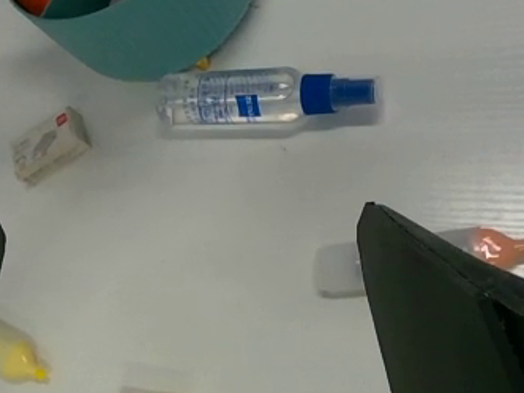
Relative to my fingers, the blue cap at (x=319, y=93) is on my right.
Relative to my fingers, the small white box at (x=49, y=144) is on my left.
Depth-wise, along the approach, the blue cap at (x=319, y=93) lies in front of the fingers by 15.5 centimeters.
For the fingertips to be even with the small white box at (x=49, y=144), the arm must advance 18.7 centimeters.
